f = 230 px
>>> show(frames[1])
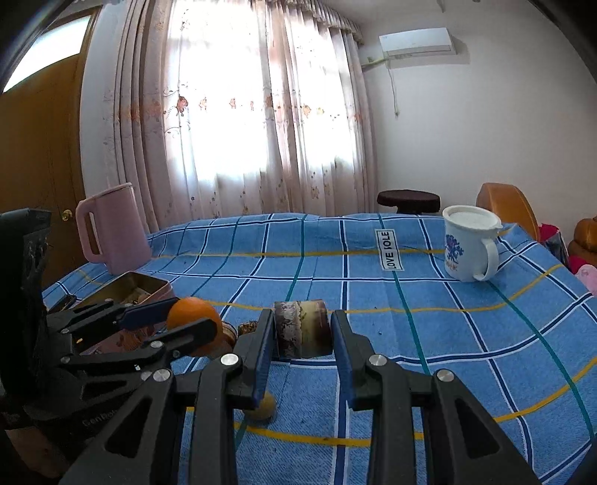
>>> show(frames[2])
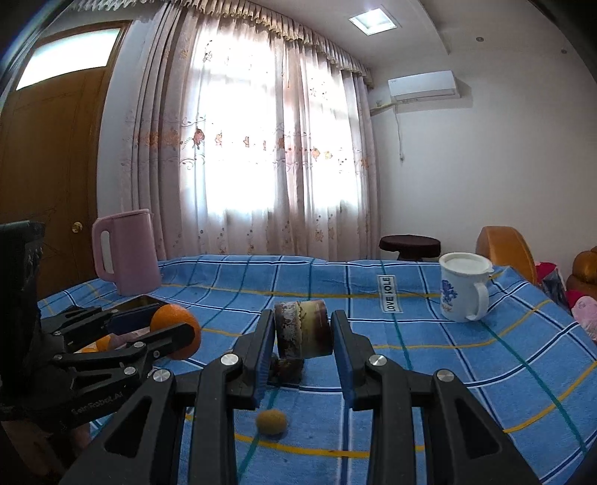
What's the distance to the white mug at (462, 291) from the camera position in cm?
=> 28.7 centimeters
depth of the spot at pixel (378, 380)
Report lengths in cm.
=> 6.7 centimeters
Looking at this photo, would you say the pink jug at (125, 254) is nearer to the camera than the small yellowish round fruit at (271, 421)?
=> no
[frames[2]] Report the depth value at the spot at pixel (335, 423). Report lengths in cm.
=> 16.4 centimeters
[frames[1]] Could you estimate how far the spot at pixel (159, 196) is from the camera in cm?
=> 98.5 centimeters
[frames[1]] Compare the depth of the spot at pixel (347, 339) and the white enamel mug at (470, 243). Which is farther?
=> the white enamel mug at (470, 243)
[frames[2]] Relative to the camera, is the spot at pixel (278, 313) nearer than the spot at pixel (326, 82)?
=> yes
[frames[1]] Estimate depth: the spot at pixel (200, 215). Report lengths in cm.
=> 115.7 centimeters
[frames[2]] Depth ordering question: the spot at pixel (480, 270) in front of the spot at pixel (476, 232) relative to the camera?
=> yes
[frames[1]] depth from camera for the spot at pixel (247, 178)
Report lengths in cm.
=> 135.0 centimeters
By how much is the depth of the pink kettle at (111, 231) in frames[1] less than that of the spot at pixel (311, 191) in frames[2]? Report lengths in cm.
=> 131.9 centimeters
